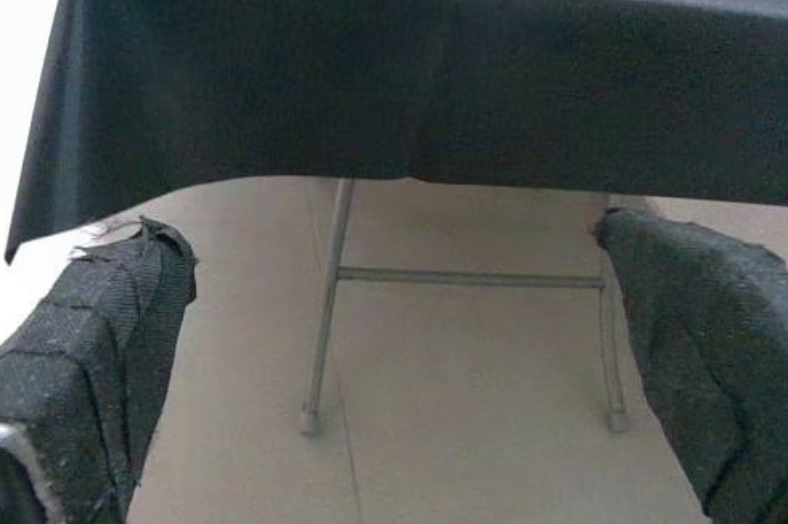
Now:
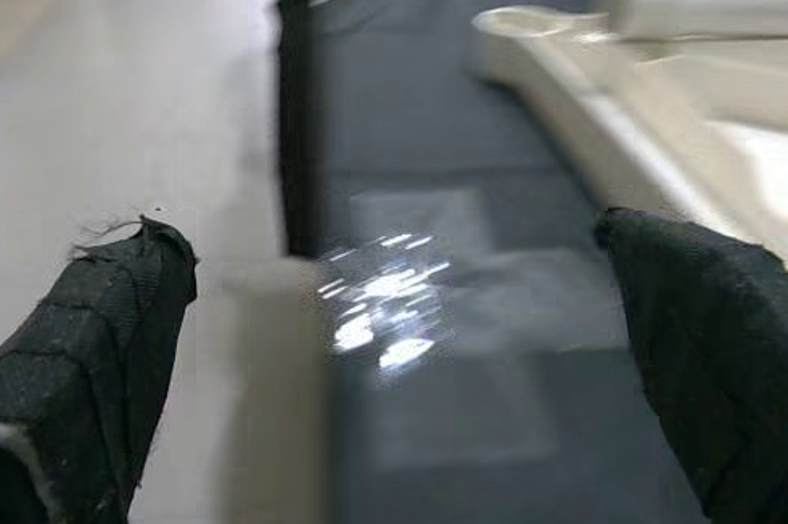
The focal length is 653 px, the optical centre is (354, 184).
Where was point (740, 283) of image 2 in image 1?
on the gripper
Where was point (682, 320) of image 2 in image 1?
on the gripper
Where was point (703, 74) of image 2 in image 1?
out of view
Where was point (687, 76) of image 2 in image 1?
out of view
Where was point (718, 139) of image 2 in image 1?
out of view
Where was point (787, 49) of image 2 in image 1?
out of view
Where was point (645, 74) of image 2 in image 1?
out of view
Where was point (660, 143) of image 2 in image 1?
out of view
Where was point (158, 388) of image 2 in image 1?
on the gripper
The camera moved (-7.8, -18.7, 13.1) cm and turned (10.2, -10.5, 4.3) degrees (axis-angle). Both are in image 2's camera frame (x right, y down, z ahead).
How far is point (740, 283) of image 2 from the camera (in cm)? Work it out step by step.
Same point in image 1: it moves with the camera, so can't triangulate
Depth ~ 7.4 cm
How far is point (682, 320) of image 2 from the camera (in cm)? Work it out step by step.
Same point in image 1: it moves with the camera, so can't triangulate
Depth ~ 8.3 cm
